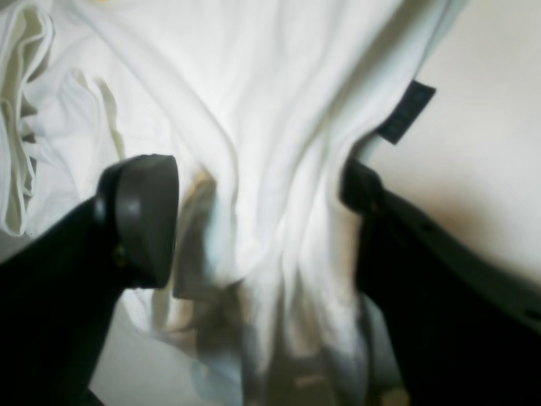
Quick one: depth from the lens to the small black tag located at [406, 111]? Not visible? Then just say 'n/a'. 92 millimeters from the camera.
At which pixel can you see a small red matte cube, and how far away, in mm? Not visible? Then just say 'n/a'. n/a
